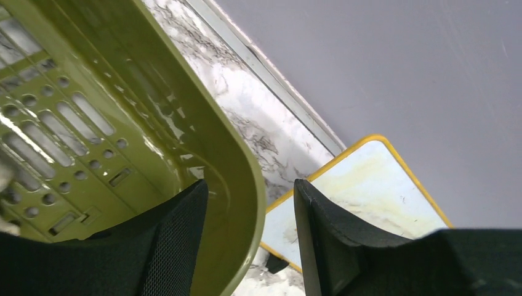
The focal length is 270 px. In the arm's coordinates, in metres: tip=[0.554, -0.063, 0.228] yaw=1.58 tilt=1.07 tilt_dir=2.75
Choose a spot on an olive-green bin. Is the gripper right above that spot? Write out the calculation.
Olive-green bin: at (116, 129)
Spot straight below the gripper: (160, 177)
Offset right in the image ≈ -0.046 m
Offset up in the image ≈ 0.050 m
Image right, in the arm's axes = (cos(yaw), sin(yaw)) = (cos(1.58), sin(1.58)) = (-0.009, 1.000)
Image up, in the arm's axes = (-sin(yaw), cos(yaw)) = (-1.000, -0.009)
Move = offset right × image right + offset up × image up = -0.046 × (-0.009, 1.000) + 0.050 × (-1.000, -0.009) = (-0.050, -0.046) m
Target = tip + move = (0.554, -0.063) + (-0.050, -0.046) = (0.504, -0.109) m
Distance to move = √((-0.050)² + (-0.046)²) = 0.068 m
Lined up (within 0.02 m)? 0.068 ≥ 0.02, so no
